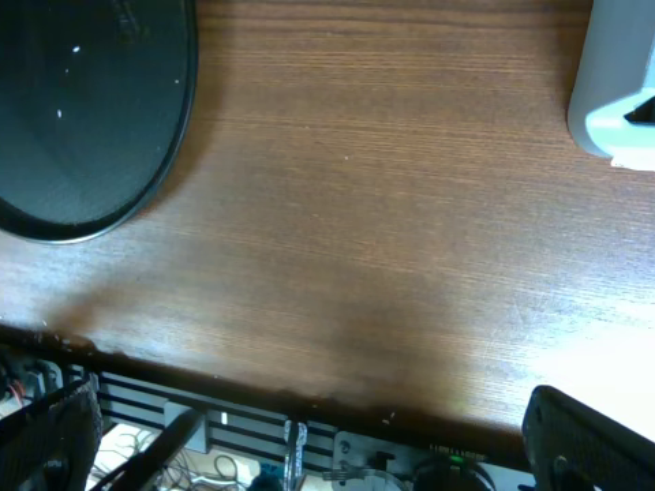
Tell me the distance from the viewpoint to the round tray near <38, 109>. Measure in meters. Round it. around 0.41 meters
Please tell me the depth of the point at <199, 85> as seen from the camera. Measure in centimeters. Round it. around 37 centimeters
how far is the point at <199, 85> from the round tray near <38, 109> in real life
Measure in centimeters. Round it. around 18 centimeters
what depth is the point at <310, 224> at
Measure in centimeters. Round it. around 37 centimeters
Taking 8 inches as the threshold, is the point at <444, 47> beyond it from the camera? yes
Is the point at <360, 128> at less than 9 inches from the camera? no
